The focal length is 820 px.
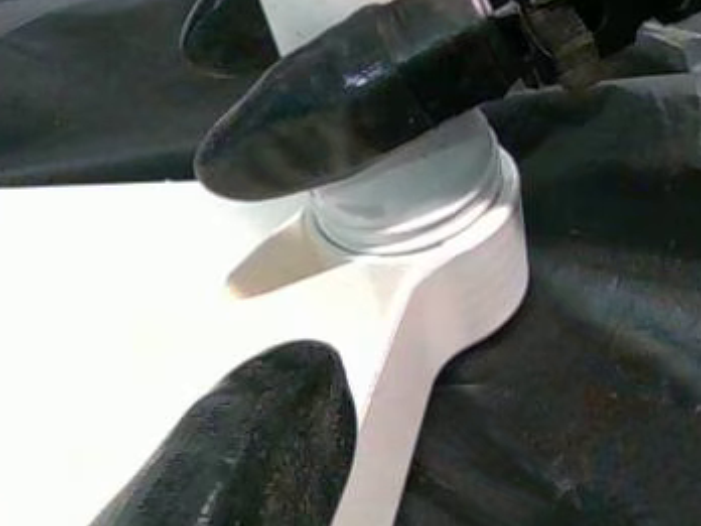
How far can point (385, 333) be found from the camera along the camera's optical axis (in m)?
0.187

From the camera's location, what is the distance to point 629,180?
9.71 inches

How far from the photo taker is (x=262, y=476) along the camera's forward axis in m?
0.072

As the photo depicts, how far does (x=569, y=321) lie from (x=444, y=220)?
4.9cm

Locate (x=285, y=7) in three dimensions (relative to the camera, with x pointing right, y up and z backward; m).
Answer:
(-0.013, 0.053, -0.173)

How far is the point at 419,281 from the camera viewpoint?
7.73 inches

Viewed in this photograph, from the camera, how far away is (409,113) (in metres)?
0.160

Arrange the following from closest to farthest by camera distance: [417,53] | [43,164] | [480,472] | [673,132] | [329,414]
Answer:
[329,414] → [417,53] → [480,472] → [673,132] → [43,164]

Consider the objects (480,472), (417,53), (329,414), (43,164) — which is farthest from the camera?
(43,164)

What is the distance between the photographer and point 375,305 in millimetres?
197

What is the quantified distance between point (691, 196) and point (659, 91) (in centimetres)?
5.4

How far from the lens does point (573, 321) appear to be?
0.217m

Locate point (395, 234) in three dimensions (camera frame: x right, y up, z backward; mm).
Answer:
(11, 7, -202)

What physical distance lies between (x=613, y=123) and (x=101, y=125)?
218 millimetres

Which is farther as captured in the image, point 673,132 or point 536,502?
point 673,132

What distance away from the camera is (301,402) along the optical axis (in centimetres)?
8.5

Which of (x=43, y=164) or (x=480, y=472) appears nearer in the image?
(x=480, y=472)

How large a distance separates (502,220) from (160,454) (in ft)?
0.468

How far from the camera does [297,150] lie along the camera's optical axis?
171 millimetres

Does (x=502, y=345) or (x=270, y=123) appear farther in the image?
(x=502, y=345)

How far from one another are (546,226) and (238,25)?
10.6 cm

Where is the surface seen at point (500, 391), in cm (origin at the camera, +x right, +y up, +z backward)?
(3.9, -3.4, -20.8)
